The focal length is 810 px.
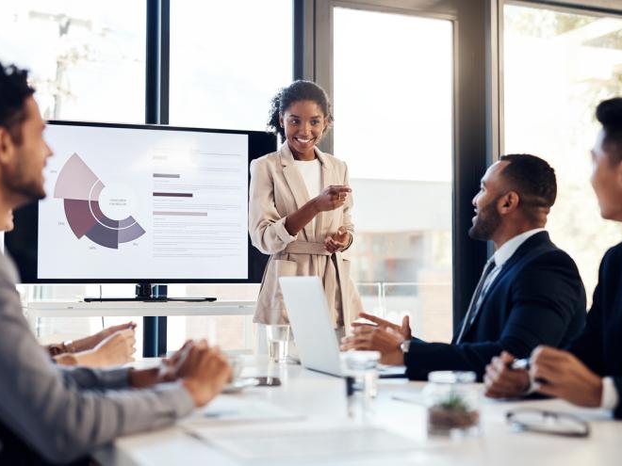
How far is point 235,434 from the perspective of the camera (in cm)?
117

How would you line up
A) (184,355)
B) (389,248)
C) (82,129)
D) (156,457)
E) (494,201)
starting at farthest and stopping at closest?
1. (389,248)
2. (82,129)
3. (494,201)
4. (184,355)
5. (156,457)

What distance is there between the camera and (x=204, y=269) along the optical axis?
3.74m

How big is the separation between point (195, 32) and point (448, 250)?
179cm

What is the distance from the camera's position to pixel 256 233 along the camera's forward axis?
128 inches

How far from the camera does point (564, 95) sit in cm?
453

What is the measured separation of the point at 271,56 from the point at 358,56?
1.51ft

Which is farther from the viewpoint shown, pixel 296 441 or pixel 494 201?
pixel 494 201

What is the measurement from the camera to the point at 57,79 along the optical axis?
12.7 ft

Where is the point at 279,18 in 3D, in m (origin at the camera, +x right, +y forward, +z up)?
(-0.16, 4.18, 1.11)

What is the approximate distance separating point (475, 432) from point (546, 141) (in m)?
3.57

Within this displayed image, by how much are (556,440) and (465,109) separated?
3.51 m

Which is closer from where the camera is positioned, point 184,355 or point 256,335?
point 184,355

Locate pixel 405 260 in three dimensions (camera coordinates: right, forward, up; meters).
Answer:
(0.53, 4.47, -0.15)

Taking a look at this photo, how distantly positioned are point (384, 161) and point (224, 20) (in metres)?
1.10

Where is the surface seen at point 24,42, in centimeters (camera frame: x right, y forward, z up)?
(-136, 383, 90)

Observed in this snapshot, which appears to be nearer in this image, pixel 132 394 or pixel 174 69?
pixel 132 394

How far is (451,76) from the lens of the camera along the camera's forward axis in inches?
177

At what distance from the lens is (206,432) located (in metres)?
1.18

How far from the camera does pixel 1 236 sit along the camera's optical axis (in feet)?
11.9

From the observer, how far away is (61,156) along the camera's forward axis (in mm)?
3581

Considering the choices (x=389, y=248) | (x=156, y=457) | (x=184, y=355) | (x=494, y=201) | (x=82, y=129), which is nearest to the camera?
(x=156, y=457)

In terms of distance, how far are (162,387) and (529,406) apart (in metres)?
0.68
